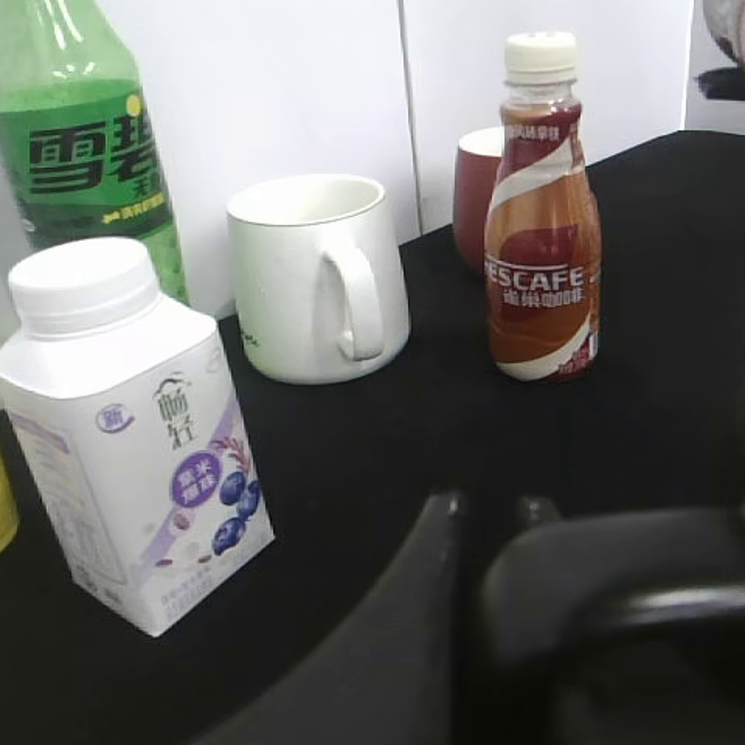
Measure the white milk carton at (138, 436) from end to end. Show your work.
True span ≈ 12.4 cm
Opposite edges: (58, 245), (206, 596)
Span in pixels = sqrt((206 - 58)^2 + (596 - 245)^2) = 381 px
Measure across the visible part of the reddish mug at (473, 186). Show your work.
True span ≈ 9.1 cm
Opposite edges: (462, 258), (482, 130)
Span in pixels = sqrt((482 - 462)^2 + (258 - 130)^2) = 130 px
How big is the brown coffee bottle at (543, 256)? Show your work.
True span ≈ 15.8 cm
Opposite edges: (543, 33), (543, 379)
Span in pixels = 379 - 33 = 346 px
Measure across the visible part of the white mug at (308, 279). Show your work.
True span ≈ 8.6 cm
Opposite edges: (235, 289), (403, 268)
Span in pixels = sqrt((403 - 235)^2 + (289 - 268)^2) = 169 px
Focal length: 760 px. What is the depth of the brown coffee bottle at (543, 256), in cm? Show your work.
Distance = focal length * true span / span in pixels = 760 * 15.8 / 346 = 34.7 cm
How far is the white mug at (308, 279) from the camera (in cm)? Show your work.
Distance = focal length * true span / span in pixels = 760 * 8.6 / 169 = 38.7 cm
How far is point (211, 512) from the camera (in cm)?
25.7
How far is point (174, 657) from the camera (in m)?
0.24
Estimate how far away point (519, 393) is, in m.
0.37
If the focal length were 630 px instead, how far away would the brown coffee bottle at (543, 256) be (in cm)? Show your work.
Distance = focal length * true span / span in pixels = 630 * 15.8 / 346 = 28.8 cm
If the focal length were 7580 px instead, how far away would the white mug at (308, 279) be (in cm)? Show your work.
Distance = focal length * true span / span in pixels = 7580 * 8.6 / 169 = 385.7 cm
